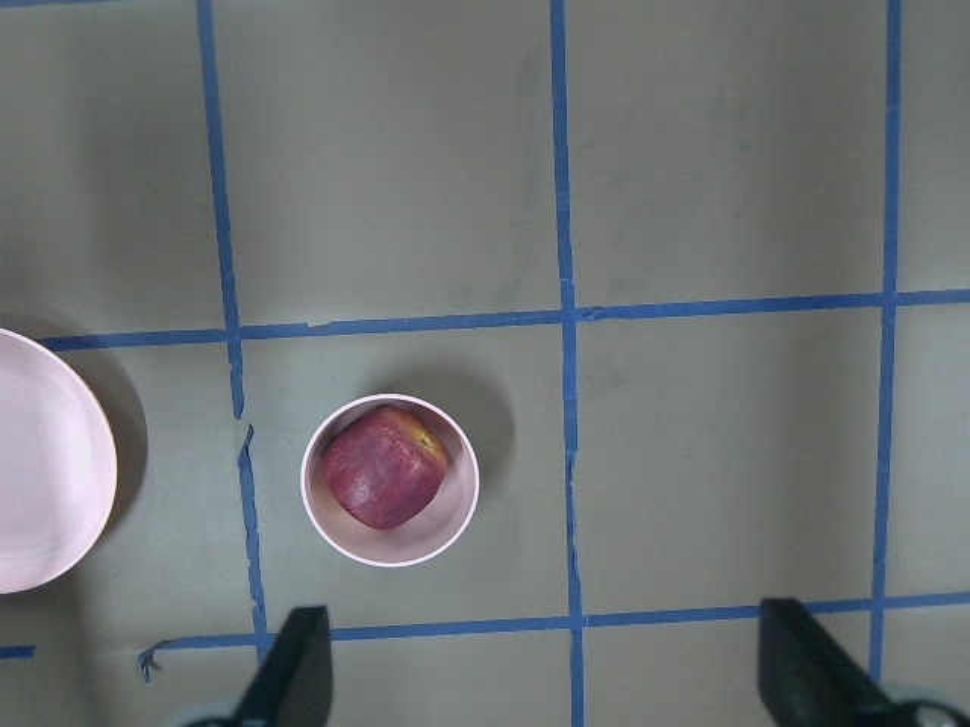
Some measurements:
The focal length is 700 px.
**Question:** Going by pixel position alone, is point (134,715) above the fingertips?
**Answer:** no

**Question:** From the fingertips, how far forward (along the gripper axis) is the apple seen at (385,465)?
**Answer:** 0.320 m

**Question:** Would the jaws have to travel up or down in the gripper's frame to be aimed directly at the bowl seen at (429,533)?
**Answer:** down

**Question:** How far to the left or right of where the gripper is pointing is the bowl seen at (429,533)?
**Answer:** 0.056 m left

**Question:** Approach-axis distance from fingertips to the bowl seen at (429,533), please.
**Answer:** 0.343 m

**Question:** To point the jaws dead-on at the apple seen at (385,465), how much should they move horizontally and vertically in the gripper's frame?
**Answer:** 0.083 m left / 0.048 m down

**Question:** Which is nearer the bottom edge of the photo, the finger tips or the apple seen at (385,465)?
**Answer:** the finger tips

